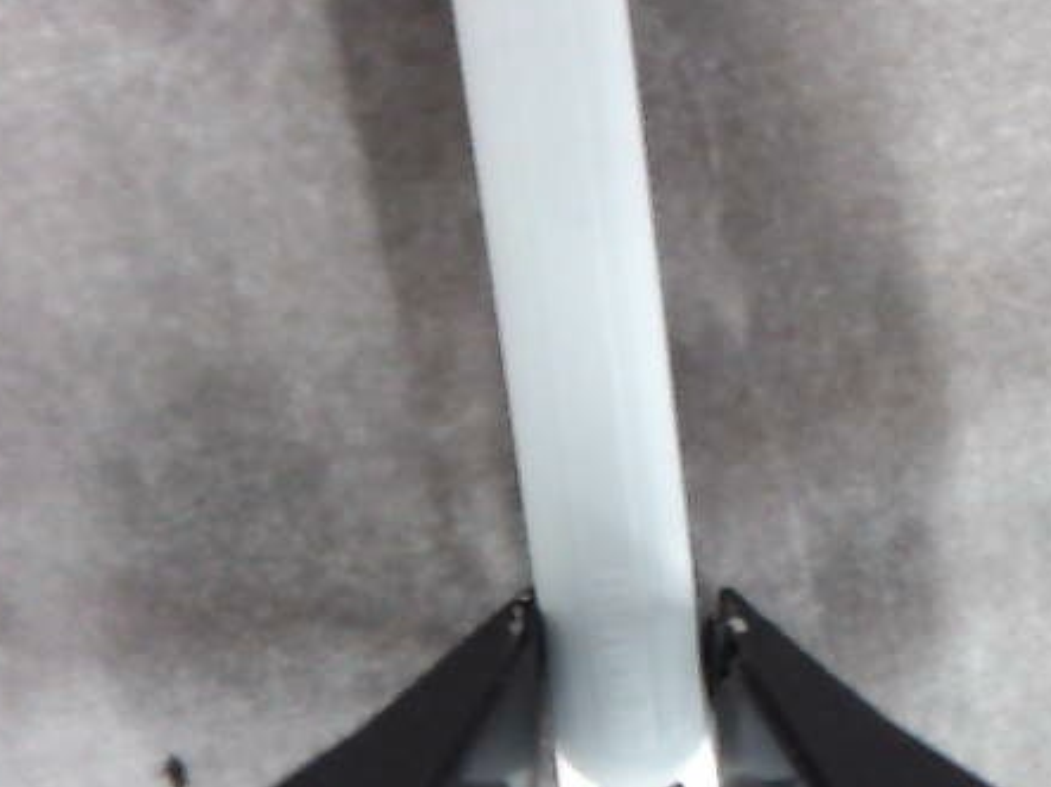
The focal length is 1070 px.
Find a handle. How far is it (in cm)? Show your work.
Location: (575, 314)
Edge pixels: (504, 372), (667, 350)
Span in the image = sqrt((667 - 504)**2 + (372 - 350)**2) = 164 px
True span ~ 1.8 cm
Distance = focal length * true span / span in the image = 1070 * 1.8 / 164 = 11.7 cm
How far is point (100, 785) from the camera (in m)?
0.126
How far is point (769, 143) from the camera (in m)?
0.137
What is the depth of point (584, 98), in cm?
11.0
